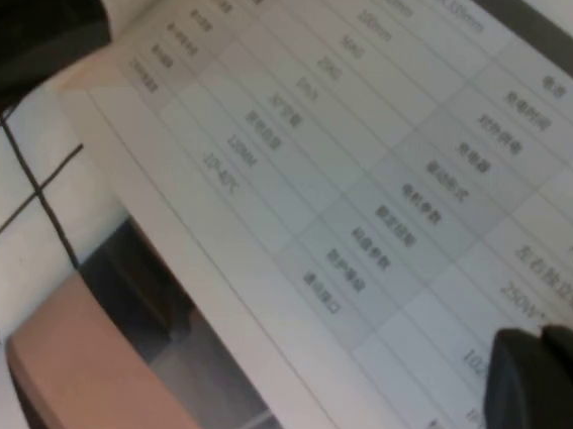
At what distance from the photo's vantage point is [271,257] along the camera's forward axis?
0.502 ft

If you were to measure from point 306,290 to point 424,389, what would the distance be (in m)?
0.035

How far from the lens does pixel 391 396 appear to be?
0.135m

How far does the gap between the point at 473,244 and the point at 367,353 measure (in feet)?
0.112

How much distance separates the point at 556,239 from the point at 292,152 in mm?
66

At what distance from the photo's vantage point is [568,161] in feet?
0.442

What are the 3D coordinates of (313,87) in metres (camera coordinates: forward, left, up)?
(0.162, -0.007, 0.034)

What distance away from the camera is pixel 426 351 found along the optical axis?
134 millimetres

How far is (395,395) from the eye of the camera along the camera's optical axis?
0.441ft

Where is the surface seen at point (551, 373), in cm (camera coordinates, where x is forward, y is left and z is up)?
(9.9, -4.3, -2.6)

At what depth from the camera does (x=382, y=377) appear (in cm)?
13.6

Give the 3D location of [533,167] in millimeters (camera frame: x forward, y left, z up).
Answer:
(137, -55, 11)

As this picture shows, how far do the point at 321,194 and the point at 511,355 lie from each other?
0.206ft

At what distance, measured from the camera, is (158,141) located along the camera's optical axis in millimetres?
176

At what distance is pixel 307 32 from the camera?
6.59 inches

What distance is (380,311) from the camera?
0.459 feet

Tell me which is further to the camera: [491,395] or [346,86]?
[346,86]

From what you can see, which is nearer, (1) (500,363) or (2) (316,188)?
(1) (500,363)

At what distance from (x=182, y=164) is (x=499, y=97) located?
0.276 ft
